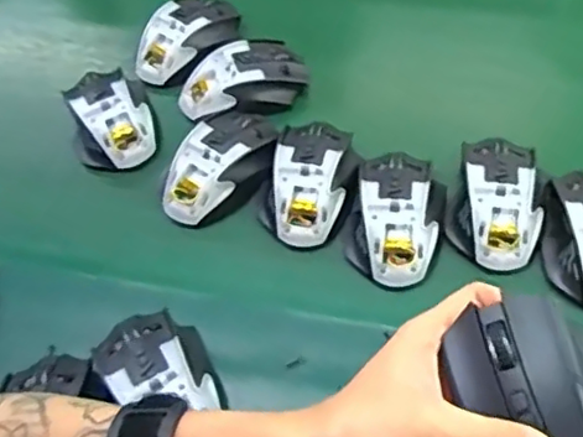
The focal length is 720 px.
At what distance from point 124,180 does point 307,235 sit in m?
0.180

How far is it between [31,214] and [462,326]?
1.404 ft

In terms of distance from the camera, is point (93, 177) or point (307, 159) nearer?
point (307, 159)

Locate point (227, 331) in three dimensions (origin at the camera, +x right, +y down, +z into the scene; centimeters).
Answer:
(-4.6, 8.1, 52.9)

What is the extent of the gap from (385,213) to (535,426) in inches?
10.21

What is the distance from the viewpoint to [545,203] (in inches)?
21.90

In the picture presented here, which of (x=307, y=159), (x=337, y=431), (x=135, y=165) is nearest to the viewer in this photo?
(x=337, y=431)

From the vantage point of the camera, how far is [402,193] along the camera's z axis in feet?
1.806

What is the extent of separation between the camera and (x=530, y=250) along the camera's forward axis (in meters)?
0.535

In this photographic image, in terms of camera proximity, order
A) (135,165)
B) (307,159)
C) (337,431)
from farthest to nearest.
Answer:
(135,165)
(307,159)
(337,431)

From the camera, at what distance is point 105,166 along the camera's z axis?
0.640 metres

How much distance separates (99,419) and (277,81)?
1.201 feet

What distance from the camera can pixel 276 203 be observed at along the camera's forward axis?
1.864 ft

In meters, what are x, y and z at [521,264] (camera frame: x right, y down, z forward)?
(0.172, 0.034, 0.534)

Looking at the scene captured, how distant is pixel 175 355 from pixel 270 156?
0.188 meters

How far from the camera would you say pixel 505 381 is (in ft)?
1.030

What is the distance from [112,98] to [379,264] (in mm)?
281

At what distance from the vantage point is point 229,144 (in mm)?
594

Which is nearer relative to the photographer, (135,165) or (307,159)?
(307,159)

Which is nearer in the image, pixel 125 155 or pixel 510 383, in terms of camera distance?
pixel 510 383

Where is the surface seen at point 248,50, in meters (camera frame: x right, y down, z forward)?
(-0.040, -0.155, 0.656)

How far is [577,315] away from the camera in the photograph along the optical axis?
0.515 meters

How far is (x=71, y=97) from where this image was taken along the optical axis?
2.147 ft
